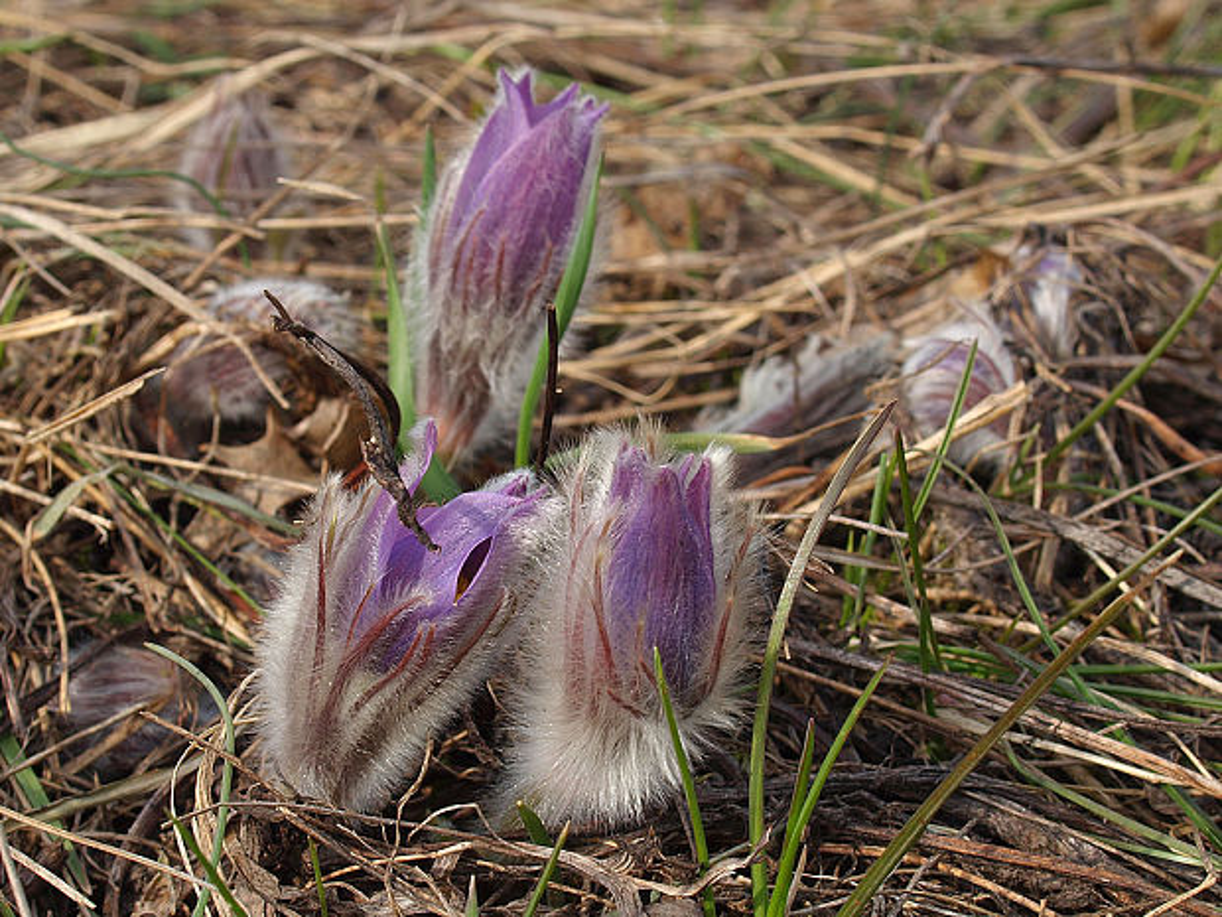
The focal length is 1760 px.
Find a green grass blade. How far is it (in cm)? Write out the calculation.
Location: (562, 312)
Edge pixels: (515, 462), (602, 162)
Size in the image = √((602 - 515)² + (462 - 162)²) = 312 px
Actual size ≈ 5.1 cm
Distance = focal length × actual size / size in the image = 1760 × 5.1 / 312 = 28.8 cm
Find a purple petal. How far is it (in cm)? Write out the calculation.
Location: (663, 566)
Edge pixels: (639, 450), (677, 693)
Size in the image = √((677 - 639)² + (693 - 450)²) = 246 px
Actual size ≈ 3.2 cm
Distance = focal length × actual size / size in the image = 1760 × 3.2 / 246 = 22.9 cm
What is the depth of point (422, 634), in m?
0.23
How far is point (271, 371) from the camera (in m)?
0.33
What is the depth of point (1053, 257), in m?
0.35
